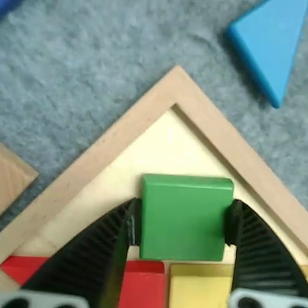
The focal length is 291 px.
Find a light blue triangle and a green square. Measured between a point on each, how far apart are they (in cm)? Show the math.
Light blue triangle: pixel (272, 46), depth ≈ 9.9 cm
Green square: pixel (187, 192), depth ≈ 11.1 cm
Offset across the image ≈ 5.8 cm
Depth offset = 11.1 - 9.9 = 1.2 cm
Straight-line distance = √(offset across the image² + depth offset²) = √(5.8² + 1.2²) = 5.9 cm
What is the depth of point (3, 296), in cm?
7.0
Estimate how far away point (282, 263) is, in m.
0.085
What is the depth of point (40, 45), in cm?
10.5
